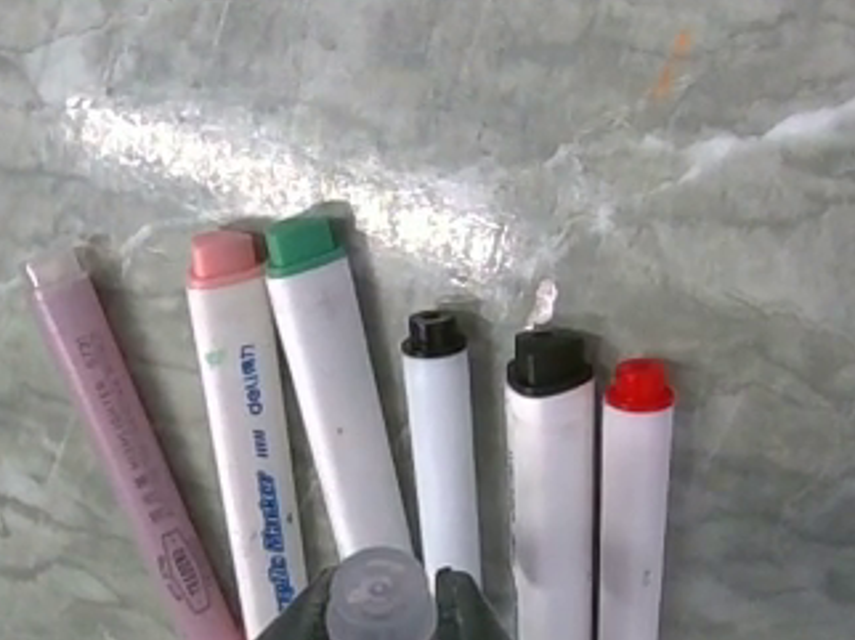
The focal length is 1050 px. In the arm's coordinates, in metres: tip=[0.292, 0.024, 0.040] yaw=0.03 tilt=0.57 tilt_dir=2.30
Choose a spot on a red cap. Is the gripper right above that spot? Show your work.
Red cap: pixel (641, 389)
Going straight down, the gripper lands at: (451, 521)
Gap right in the picture ~ 0.029 m
Gap up in the picture ~ 0.027 m
Picture right, in the arm's axes = (cos(yaw), sin(yaw)) = (cos(0.03), sin(0.03)) = (1.000, 0.030)
Picture up, in the arm's axes = (-sin(yaw), cos(yaw)) = (-0.030, 1.000)
Move = gap right * picture right + gap up * picture up = 0.029 * (1.000, 0.030) + 0.027 * (-0.030, 1.000) = (0.028, 0.028) m
Goal = tip + move = (0.292, 0.024) + (0.028, 0.028) = (0.320, 0.052) m
Distance to move = sqrt(0.028**2 + 0.028**2) = 0.040 m
Lined up (within 0.02 m)? 0.040 >= 0.02, so no
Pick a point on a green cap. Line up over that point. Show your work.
Green cap: pixel (298, 242)
Going straight down, the gripper lands at: (451, 521)
Gap right in the picture ~ -0.024 m
Gap up in the picture ~ 0.044 m
Picture right, in the arm's axes = (cos(yaw), sin(yaw)) = (cos(0.03), sin(0.03)) = (1.000, 0.030)
Picture up, in the arm's axes = (-sin(yaw), cos(yaw)) = (-0.030, 1.000)
Move = gap right * picture right + gap up * picture up = -0.024 * (1.000, 0.030) + 0.044 * (-0.030, 1.000) = (-0.025, 0.043) m
Goal = tip + move = (0.292, 0.024) + (-0.025, 0.043) = (0.267, 0.067) m
Distance to move = sqrt((-0.025)**2 + 0.043**2) = 0.050 m
Already lined up (within 0.02 m)? 0.050 >= 0.02, so no
